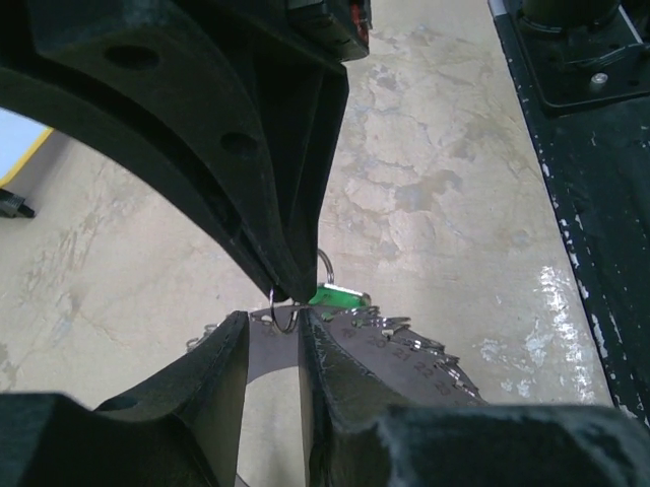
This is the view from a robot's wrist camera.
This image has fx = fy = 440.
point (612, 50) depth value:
0.302 m
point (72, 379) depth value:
0.294 m
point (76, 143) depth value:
0.443 m
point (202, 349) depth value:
0.103 m
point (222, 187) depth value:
0.106 m
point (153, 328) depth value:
0.302 m
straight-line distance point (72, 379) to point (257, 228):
0.257 m
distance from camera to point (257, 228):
0.119 m
